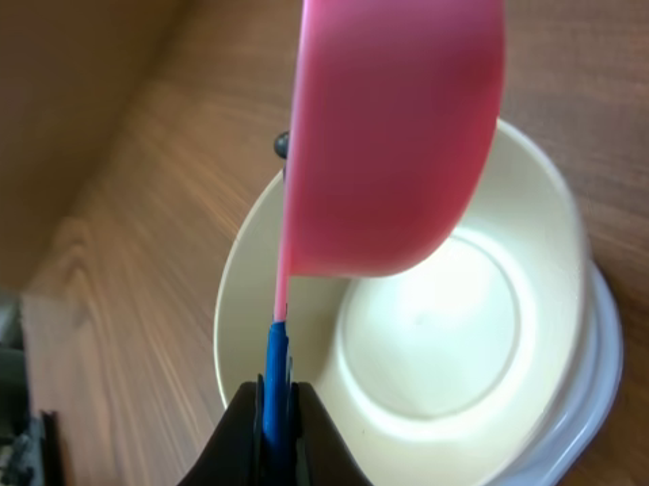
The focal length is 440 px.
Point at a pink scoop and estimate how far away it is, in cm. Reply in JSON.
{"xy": [399, 73], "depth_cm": 7.3}
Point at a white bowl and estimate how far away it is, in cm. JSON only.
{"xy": [435, 347], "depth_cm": 21.2}
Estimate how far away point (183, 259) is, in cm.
48.3
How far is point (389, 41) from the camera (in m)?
0.072
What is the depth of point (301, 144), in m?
0.076
